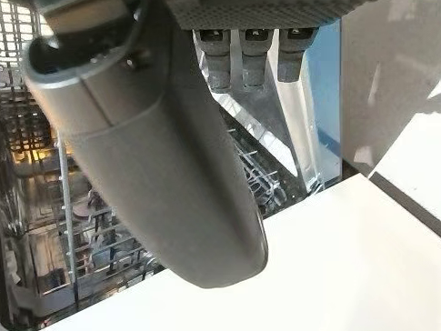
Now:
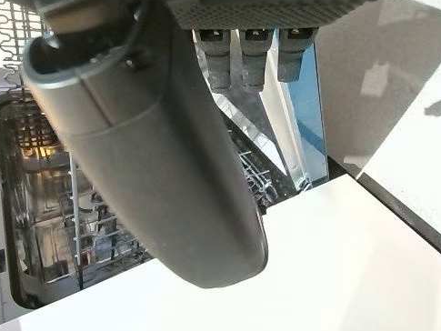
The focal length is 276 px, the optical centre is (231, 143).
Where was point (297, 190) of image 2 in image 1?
[308, 192]
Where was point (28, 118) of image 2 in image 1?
[19, 119]
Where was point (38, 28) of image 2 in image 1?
[28, 22]
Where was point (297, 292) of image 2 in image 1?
[315, 303]
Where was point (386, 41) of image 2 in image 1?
[399, 31]
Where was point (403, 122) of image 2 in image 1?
[418, 117]
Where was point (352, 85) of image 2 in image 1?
[361, 79]
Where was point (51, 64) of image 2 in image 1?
on the gripper
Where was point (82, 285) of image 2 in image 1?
[78, 302]
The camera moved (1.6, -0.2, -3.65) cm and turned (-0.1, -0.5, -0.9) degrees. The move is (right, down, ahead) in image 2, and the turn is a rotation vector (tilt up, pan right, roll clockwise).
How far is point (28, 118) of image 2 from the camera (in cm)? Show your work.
Match in image 1: (19, 119)
Lens distortion: small
Without the rotation = (19, 119) rotated by (0.1, 0.5, 0.9) degrees = (23, 115)
Parallax in x = 23 − 28 = -5 px, too small to triangulate
Depth by eye ≈ 63.1 cm
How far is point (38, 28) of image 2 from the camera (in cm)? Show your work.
Match in image 1: (28, 22)
Lens distortion: small
Without the rotation = (28, 22) rotated by (0.1, 0.5, 0.9) degrees = (33, 19)
Parallax in y = 19 − 28 = -9 px, too small to triangulate
Depth by eye ≈ 61.6 cm
